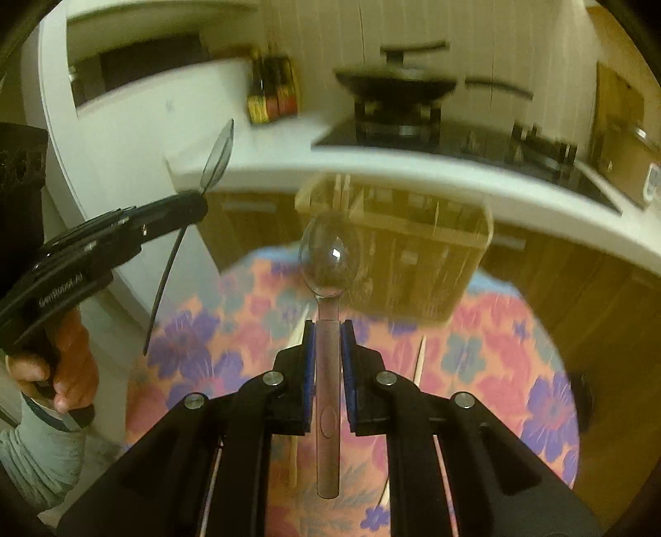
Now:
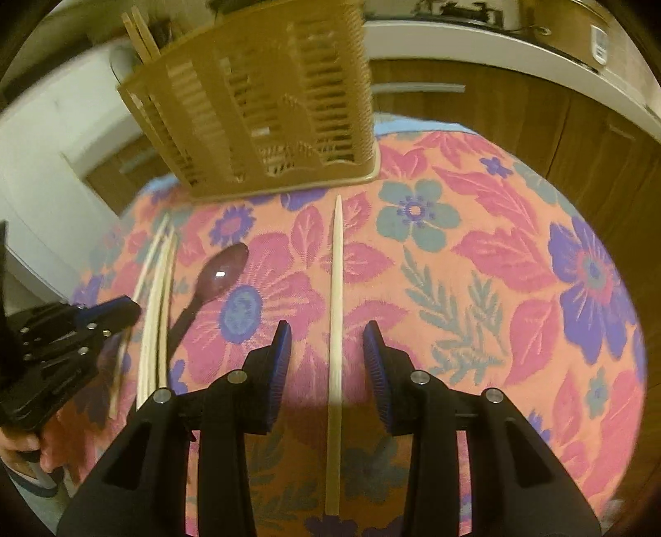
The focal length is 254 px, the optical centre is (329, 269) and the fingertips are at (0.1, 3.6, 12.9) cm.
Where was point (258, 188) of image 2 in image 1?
[375, 311]
